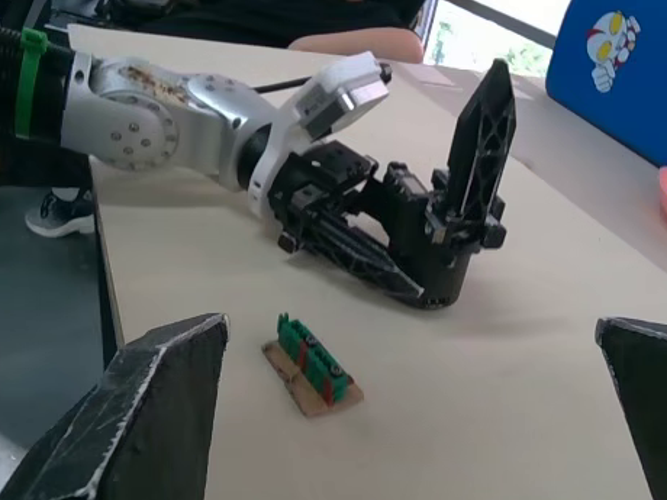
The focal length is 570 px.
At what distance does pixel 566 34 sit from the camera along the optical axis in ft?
2.635

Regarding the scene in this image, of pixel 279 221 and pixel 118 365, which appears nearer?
pixel 118 365

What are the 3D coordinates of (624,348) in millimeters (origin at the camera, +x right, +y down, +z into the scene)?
(49, 17, 93)

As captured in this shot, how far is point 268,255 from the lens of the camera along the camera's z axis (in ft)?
1.136

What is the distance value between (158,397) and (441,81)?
786 mm

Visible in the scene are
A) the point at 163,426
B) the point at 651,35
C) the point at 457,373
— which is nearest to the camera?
the point at 163,426

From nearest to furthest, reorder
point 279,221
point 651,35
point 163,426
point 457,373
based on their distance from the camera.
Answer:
point 163,426, point 457,373, point 279,221, point 651,35

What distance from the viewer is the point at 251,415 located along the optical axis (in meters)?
0.241

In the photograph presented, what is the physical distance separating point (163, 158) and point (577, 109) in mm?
626

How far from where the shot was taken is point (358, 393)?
0.259 meters

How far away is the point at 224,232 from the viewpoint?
0.360 meters

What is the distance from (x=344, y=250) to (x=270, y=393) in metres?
0.104

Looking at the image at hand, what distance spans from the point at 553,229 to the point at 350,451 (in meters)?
0.298

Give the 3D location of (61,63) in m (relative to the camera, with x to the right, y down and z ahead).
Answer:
(-0.152, -0.105, 0.336)

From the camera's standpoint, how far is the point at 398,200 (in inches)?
12.75

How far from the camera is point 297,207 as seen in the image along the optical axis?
332 millimetres

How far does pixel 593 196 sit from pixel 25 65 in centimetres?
47.3

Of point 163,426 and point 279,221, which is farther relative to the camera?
point 279,221

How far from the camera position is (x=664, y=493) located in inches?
3.18

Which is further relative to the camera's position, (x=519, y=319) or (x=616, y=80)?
(x=616, y=80)

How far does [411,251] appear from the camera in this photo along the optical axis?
0.316 metres

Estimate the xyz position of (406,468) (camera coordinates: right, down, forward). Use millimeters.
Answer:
(30, 89, 228)

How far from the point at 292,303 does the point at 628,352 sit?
0.232 m
